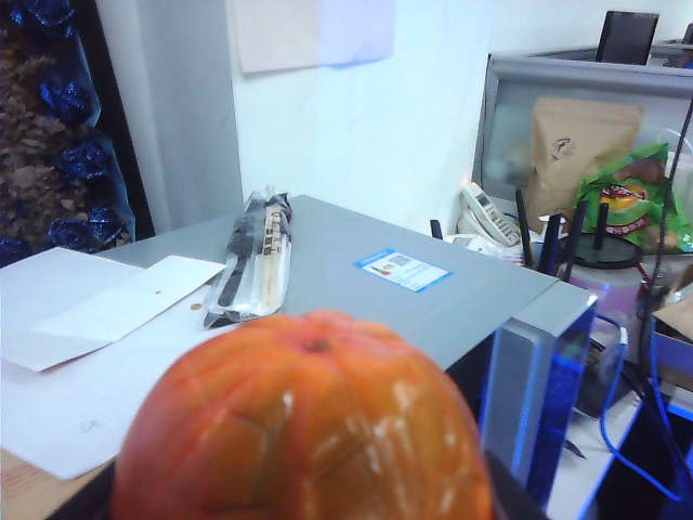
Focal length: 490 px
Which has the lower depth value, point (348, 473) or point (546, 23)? Point (348, 473).
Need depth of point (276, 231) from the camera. 40 centimeters.
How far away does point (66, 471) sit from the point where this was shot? 20 centimeters.
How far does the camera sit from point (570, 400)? 38 centimeters.
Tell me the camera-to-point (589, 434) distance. 59 centimeters.
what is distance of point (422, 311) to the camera 32 centimeters.
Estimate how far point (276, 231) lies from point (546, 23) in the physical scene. 121 centimeters.
